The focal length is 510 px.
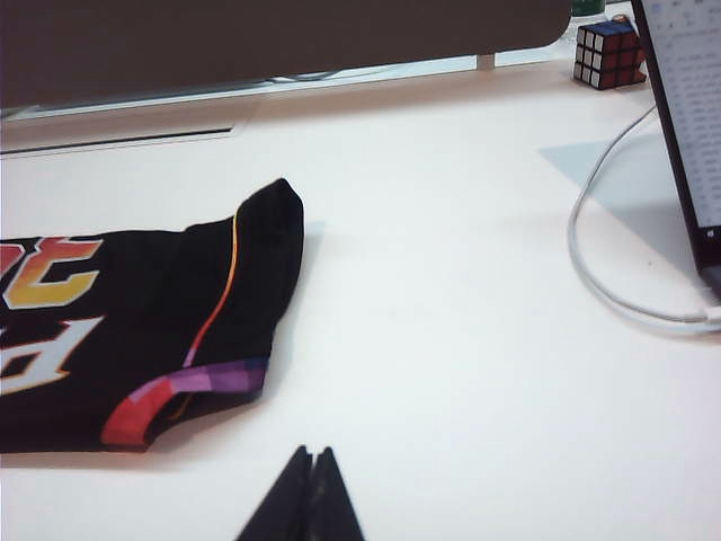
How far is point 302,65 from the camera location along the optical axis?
676mm

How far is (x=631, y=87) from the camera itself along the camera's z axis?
1.846ft

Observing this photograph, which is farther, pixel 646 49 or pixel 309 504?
pixel 646 49

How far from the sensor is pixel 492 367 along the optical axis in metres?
0.27

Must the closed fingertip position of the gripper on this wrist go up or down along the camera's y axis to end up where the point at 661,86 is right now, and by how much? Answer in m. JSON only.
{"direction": "up", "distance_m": 0.148}

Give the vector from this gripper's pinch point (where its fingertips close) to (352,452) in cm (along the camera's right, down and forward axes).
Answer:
(0.2, 4.9, 14.5)

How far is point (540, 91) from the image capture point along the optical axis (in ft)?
1.92

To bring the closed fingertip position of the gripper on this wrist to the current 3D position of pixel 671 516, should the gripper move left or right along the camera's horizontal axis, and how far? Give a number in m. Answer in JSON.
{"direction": "right", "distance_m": 0.128}

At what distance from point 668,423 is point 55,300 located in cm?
37.9

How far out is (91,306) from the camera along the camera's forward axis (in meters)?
0.35

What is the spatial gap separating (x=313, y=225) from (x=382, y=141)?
0.541ft

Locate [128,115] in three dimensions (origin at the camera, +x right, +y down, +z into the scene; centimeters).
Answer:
(-32.3, -20.8, 70.0)

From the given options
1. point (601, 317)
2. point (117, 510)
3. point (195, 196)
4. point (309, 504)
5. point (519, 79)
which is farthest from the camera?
point (519, 79)

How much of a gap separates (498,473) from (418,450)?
0.04 meters

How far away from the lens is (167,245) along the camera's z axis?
0.40 m

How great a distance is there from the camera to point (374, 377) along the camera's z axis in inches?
10.87

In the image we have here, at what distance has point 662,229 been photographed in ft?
1.15

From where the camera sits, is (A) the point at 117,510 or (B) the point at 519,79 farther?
(B) the point at 519,79

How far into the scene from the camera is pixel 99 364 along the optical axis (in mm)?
291

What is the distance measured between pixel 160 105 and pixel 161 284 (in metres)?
0.46

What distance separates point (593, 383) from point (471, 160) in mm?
265

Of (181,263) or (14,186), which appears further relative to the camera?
(14,186)

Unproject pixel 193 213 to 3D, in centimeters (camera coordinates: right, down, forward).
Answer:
(-15.3, -4.9, 45.3)

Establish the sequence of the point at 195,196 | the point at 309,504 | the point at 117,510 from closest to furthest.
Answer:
the point at 309,504 < the point at 117,510 < the point at 195,196

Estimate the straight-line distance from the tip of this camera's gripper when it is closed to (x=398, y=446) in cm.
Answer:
15.3

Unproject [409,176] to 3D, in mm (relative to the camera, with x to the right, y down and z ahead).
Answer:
(38, -83, 459)

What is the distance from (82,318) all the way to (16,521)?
137 mm
